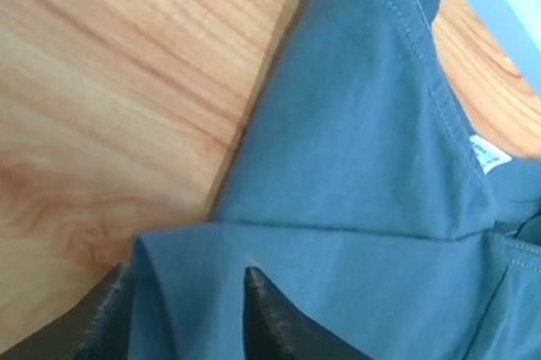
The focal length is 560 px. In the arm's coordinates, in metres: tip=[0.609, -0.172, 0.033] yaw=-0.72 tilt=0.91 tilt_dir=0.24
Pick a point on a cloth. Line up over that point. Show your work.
Cloth: at (456, 271)
Going straight down, the gripper lands at: (172, 278)
Offset right in the picture ≈ 0.142 m
Offset up in the picture ≈ -0.021 m
Picture right, in the arm's axes = (cos(yaw), sin(yaw)) = (cos(-0.72), sin(-0.72)) = (0.752, -0.659)
Picture up, in the arm's axes = (-sin(yaw), cos(yaw)) = (0.659, 0.752)
Move = offset right × picture right + offset up × picture up = 0.142 × (0.752, -0.659) + (-0.021) × (0.659, 0.752) = (0.093, -0.109) m
Target = tip + move = (0.609, -0.172) + (0.093, -0.109) = (0.702, -0.281) m
Length of the move = √(0.093² + (-0.109)²) = 0.143 m
Already lined up (within 0.02 m)? 0.143 ≥ 0.02, so no
